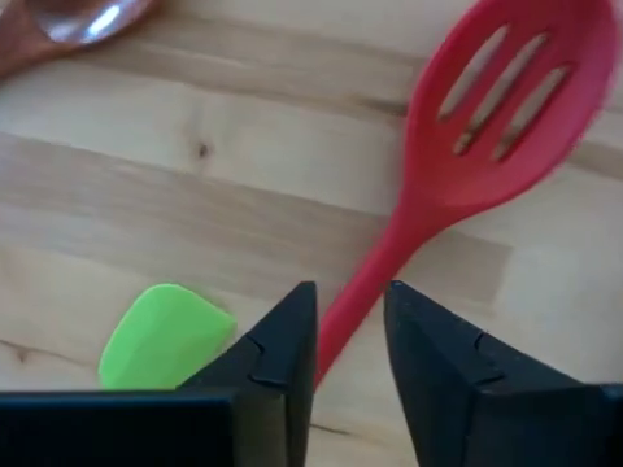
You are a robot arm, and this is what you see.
lateral gap from the fingertips to the wooden spoon at pixel [35, 31] ... Left 4 in
closer_to_gripper the red slotted spoon at pixel [515, 90] vs the little at pixel [342, 324] ... The little
the wooden spoon at pixel [35, 31] forward offset from the gripper tips along the approach axis ... 3 in
